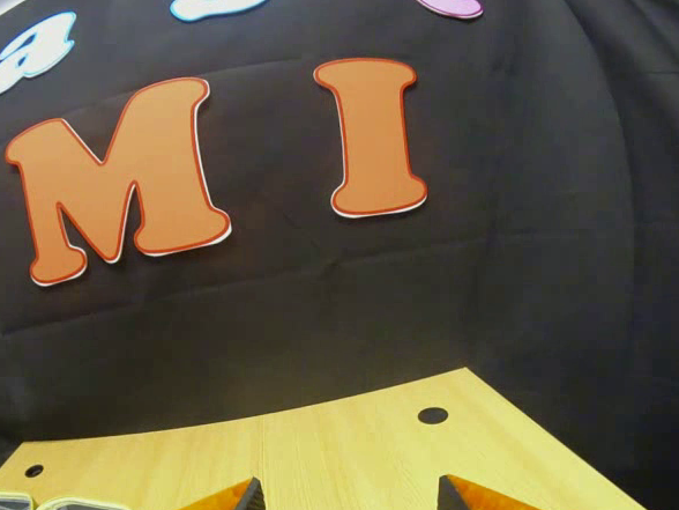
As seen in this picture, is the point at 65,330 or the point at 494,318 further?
the point at 494,318

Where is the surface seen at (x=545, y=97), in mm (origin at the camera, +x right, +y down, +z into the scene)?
(419, -398, 628)

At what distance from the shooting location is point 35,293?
1.579ft

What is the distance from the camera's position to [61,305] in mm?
502

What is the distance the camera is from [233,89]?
0.514 m

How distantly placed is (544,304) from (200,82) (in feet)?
2.603

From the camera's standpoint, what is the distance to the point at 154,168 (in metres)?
0.500

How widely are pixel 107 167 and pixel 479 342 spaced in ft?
2.700

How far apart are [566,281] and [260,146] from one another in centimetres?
64.2

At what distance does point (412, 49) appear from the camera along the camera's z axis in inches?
22.90

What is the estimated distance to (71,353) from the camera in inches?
20.64

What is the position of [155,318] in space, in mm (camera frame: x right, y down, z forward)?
(-309, 109, 557)

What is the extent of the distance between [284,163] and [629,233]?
2.137 ft

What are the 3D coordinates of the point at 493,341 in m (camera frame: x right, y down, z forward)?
(0.353, 0.212, 0.768)

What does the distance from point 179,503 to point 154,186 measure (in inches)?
21.65

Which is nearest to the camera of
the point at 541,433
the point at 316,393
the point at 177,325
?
the point at 541,433

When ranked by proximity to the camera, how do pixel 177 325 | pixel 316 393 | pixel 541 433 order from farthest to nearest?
1. pixel 316 393
2. pixel 177 325
3. pixel 541 433

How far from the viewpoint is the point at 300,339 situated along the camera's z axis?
2.090ft

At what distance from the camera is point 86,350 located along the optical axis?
0.532m

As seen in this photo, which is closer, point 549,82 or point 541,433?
point 541,433

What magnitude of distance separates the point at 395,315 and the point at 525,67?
676 mm

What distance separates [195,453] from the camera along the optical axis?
0.539 metres

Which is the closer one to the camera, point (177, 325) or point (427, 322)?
point (177, 325)
